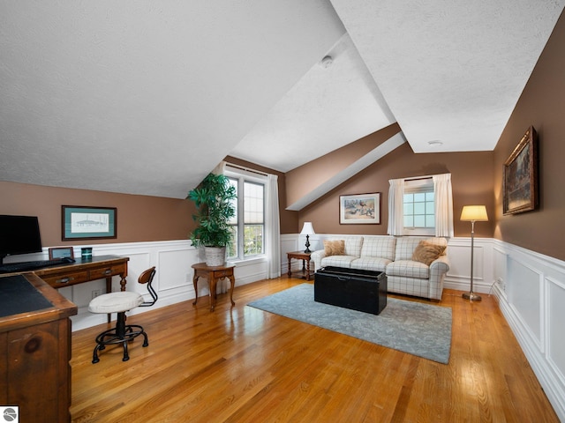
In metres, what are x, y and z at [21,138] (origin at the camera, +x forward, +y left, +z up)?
(2.19, 2.23, 0.62)

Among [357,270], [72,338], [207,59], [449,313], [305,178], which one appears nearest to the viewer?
[207,59]

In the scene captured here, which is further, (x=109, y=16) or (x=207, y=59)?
(x=207, y=59)

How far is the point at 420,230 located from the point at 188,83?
14.9 ft

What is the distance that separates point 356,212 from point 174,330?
13.5ft

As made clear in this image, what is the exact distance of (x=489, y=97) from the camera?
8.41ft

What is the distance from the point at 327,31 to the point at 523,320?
3235 millimetres

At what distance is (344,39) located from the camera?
8.04ft

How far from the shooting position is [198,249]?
13.3 feet

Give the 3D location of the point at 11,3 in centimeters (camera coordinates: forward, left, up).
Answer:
(146, 154, 118)

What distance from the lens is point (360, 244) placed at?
5199mm

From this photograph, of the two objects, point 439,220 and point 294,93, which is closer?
point 294,93

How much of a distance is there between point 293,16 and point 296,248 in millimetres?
4924

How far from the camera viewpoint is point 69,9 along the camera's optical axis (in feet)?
5.13

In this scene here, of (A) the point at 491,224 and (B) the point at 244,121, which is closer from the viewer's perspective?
(B) the point at 244,121

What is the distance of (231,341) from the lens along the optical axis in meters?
2.54

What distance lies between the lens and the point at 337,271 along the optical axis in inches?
148

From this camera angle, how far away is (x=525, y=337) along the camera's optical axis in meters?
2.31

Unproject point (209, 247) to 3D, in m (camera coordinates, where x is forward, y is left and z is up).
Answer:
(3.57, 1.01, -0.50)

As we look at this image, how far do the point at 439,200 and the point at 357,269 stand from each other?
1.97 m

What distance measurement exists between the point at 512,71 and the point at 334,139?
9.08ft

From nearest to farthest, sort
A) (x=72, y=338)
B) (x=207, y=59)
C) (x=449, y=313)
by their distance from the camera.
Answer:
(x=207, y=59), (x=72, y=338), (x=449, y=313)

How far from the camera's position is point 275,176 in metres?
5.42
